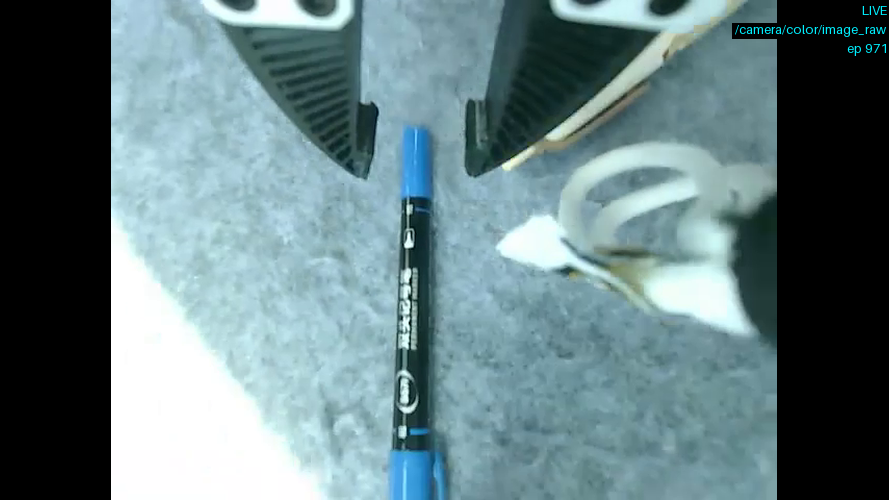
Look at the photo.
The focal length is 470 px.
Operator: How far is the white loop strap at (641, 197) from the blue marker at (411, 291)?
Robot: ~0.081 m
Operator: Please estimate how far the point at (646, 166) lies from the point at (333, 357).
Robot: ~0.121 m
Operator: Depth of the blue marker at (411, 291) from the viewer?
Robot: ~0.150 m
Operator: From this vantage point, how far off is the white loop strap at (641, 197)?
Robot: ~0.154 m
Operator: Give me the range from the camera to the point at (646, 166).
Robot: ~0.158 m
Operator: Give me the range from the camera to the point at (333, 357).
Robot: ~0.150 m
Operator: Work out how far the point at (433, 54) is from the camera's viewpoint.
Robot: ~0.173 m
